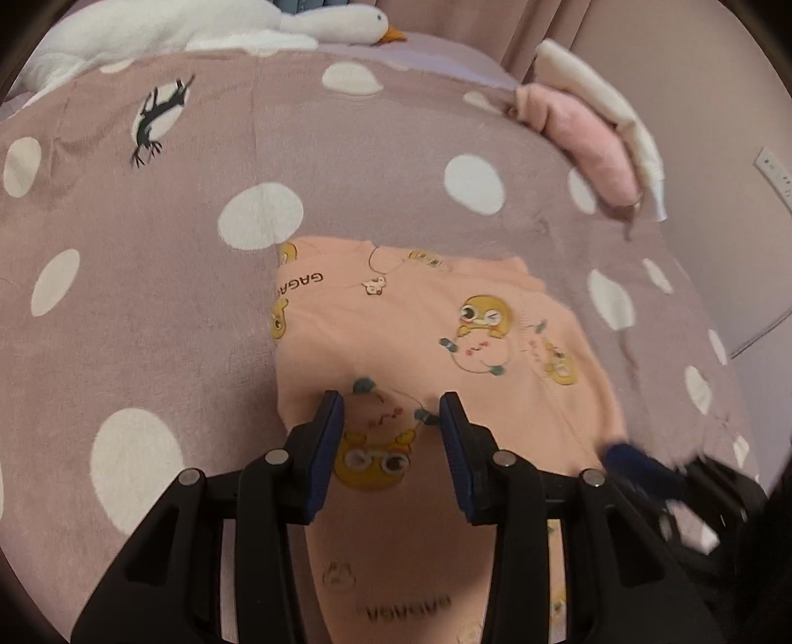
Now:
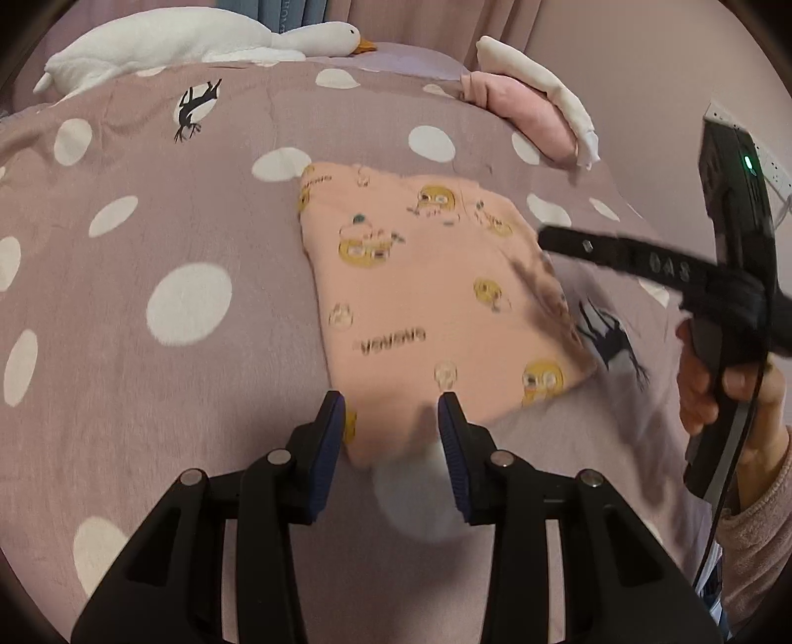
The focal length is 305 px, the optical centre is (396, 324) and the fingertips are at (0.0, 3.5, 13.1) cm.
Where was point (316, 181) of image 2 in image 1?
[299, 282]
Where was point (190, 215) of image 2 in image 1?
[131, 302]
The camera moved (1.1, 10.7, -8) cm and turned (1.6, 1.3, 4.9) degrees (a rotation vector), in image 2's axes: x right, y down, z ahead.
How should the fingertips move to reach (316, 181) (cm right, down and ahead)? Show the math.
In image 1: (299, 282)
Lens distortion: too large to triangulate
Depth ≈ 23.0 cm
Right of the camera ≈ -6.7 cm
Down from the camera ≈ -12.0 cm
Offset = (right, down, depth) - fingertips = (-6.7, -12.0, 23.0) - (0.0, 3.5, 13.1) = (-6.7, -15.5, 9.9) cm
Between the fingers? no
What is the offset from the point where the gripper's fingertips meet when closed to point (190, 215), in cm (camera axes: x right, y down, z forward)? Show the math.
In image 1: (131, 302)
Lens distortion: too large to triangulate
Depth ≈ 21.9 cm
Right of the camera ≈ -18.9 cm
Down from the camera ≈ -10.0 cm
Offset = (right, down, depth) - fingertips = (-18.9, -10.0, 21.9) - (0.0, 3.5, 13.1) = (-18.9, -13.5, 8.8) cm
Between the fingers? no
